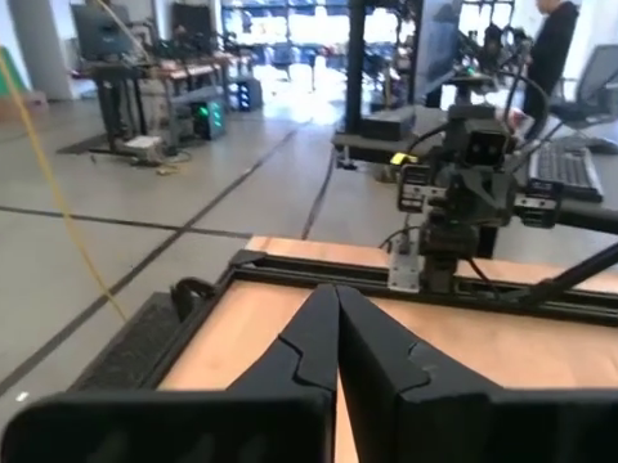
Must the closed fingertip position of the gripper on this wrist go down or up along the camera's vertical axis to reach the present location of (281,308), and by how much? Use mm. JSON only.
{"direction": "down", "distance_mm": 109}

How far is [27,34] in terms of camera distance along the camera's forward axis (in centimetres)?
538.0

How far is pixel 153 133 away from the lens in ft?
14.795

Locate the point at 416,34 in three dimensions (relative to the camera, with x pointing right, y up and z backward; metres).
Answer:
(0.261, 0.480, -1.017)

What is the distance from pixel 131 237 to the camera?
9.245ft

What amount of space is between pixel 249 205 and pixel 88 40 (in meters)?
2.056

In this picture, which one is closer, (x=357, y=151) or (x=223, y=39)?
(x=357, y=151)

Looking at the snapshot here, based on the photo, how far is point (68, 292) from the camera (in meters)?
2.239

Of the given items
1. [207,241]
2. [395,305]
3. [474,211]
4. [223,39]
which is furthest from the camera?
[223,39]

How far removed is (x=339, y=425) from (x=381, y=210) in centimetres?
277.6

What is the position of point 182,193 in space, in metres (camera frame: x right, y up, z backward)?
(-1.079, 0.322, -3.521)

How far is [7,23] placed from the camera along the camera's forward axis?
17.182 ft

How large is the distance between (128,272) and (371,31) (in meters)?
1.931

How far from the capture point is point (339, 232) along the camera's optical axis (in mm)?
2880

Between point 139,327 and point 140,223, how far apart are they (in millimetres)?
2232

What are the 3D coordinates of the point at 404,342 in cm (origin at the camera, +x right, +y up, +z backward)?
(1.7, -2.0, -7.4)

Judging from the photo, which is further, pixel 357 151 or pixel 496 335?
pixel 357 151

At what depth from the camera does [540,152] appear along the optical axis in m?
1.210

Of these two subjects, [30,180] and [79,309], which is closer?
[79,309]

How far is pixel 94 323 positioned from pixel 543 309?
1981 millimetres

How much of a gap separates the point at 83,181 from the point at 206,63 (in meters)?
1.963

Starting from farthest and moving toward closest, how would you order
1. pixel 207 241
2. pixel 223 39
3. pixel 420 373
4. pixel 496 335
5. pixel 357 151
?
pixel 223 39
pixel 207 241
pixel 357 151
pixel 496 335
pixel 420 373

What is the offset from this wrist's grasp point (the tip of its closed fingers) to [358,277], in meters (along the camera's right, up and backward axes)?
(0.082, -0.064, -0.655)

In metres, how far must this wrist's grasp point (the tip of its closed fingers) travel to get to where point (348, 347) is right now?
0.023

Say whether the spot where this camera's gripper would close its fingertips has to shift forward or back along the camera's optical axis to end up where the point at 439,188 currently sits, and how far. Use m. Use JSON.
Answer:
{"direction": "forward", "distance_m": 0.396}

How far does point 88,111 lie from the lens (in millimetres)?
5815

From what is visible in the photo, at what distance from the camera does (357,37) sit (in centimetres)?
116.6
